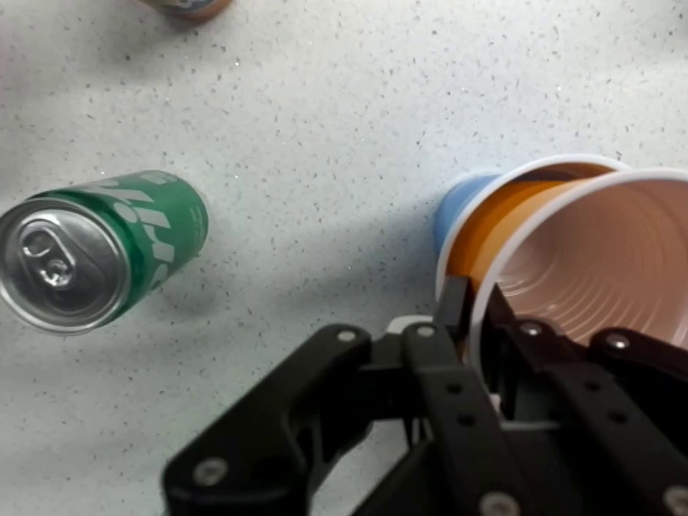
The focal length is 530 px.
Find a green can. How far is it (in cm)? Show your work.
Position in the image: (92, 242)
Edges: (63, 188), (134, 304)
Size in the image = sqrt((134 - 63)^2 + (304 - 188)^2) = 136 px
True size ≈ 5.1 cm
Distance = focal length * true size / size in the image = 530 * 5.1 / 136 = 19.9 cm
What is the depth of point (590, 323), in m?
0.22
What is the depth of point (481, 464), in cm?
7.7
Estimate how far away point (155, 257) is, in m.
0.22
